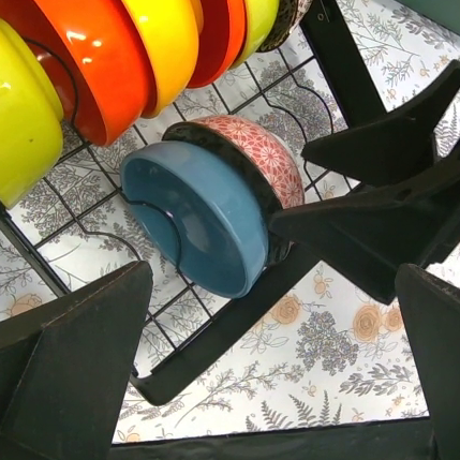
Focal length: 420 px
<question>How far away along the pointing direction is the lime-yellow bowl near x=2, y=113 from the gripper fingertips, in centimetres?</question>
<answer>6.9 cm</answer>
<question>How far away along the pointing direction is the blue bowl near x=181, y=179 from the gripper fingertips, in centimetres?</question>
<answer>8.0 cm</answer>
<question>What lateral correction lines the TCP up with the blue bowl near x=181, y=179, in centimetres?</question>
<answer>5.0 cm left</answer>
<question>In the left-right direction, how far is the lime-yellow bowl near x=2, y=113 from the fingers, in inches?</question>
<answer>4.6 in left</answer>
